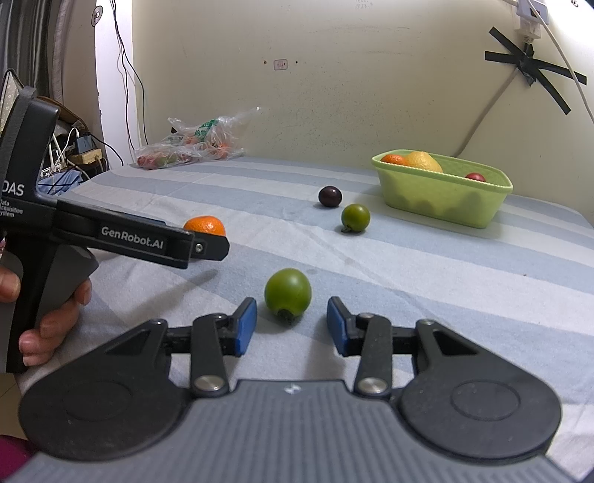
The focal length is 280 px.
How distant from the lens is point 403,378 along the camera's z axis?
0.112 metres

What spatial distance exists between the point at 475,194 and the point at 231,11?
0.644 m

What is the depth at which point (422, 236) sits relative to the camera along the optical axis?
24.3 cm

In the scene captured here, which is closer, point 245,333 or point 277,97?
point 245,333

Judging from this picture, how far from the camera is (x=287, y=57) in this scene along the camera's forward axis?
490 millimetres

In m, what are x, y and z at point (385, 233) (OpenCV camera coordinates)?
(0.089, -0.006, 0.250)

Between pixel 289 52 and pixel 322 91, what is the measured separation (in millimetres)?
117

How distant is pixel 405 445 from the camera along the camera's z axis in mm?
37

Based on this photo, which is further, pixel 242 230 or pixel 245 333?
pixel 242 230

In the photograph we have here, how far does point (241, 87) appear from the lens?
22.32 inches

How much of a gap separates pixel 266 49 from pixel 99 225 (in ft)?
1.849

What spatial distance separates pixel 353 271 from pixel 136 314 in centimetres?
16.1

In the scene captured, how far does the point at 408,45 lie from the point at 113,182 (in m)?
0.653

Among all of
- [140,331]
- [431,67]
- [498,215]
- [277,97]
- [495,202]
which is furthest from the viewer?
[277,97]

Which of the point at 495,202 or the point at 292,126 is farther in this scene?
the point at 292,126

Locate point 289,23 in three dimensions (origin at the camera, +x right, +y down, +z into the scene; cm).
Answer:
(-0.5, -45.1, 44.7)

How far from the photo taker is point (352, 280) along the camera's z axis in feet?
0.631

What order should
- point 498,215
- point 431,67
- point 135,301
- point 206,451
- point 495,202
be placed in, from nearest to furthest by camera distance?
point 206,451 < point 135,301 < point 495,202 < point 498,215 < point 431,67

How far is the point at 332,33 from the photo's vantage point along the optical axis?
0.424 m

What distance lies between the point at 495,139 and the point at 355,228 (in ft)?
1.221

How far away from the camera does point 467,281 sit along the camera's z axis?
17.7 cm

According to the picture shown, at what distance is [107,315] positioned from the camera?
6.41 inches

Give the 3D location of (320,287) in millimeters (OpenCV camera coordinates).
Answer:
(20, 32, 187)
